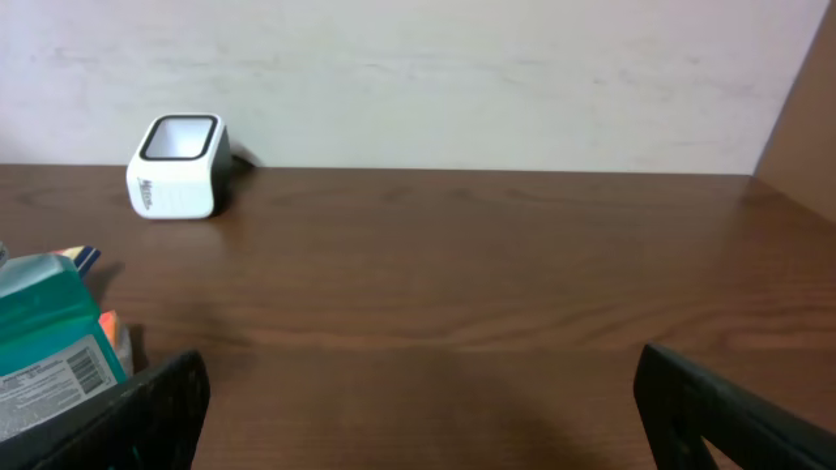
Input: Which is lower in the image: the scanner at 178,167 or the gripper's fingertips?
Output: the gripper's fingertips
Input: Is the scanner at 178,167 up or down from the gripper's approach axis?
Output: down
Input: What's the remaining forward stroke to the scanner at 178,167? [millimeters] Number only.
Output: 352
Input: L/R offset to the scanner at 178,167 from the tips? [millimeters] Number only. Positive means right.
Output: -247
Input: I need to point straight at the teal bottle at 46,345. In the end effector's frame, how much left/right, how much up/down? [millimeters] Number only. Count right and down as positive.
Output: -164, 51
